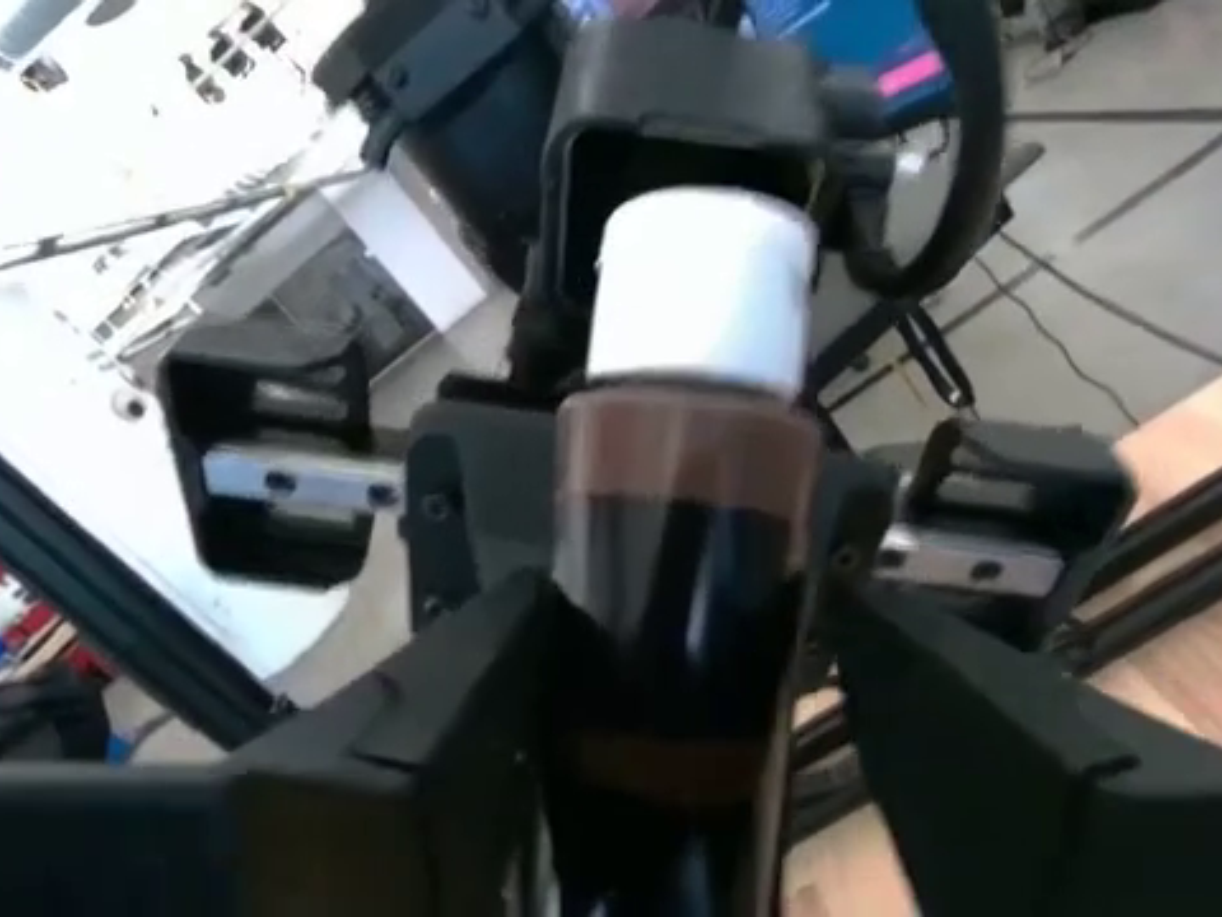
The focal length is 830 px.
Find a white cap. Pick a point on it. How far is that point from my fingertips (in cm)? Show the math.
Where the fingertips would meet: pixel (693, 602), depth ~ 10.9 cm
White cap: pixel (706, 245), depth ~ 9.7 cm
Forward = object depth - fingertip depth = 9.7 - 10.9 = -1.2 cm
Right of the fingertips ~ 0.0 cm
Down from the fingertips ~ -4.4 cm
Straight-line distance = sqrt(forward**2 + right**2 + down**2) = sqrt((-1.2)**2 + 0.0**2 + (-4.4)**2) = 4.6 cm
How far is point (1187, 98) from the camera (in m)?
2.867
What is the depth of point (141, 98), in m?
3.661
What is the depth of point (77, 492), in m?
3.723
